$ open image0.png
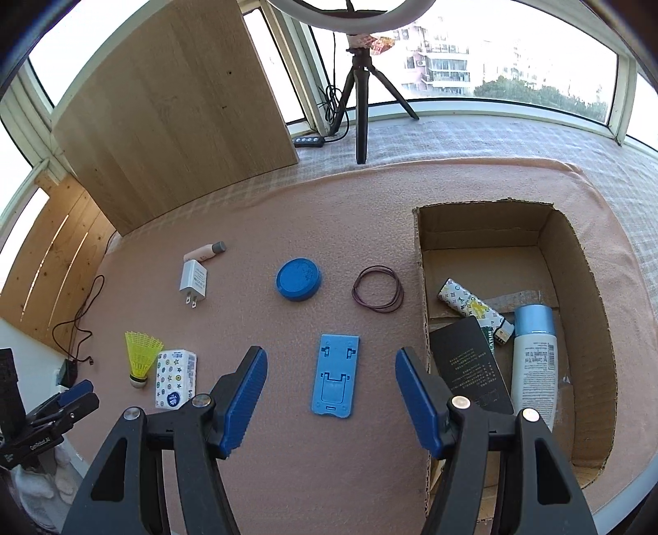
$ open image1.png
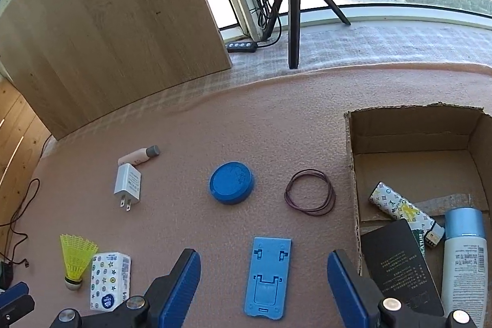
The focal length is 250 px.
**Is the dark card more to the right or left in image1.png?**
right

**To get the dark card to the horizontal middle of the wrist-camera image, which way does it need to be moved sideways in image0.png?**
left

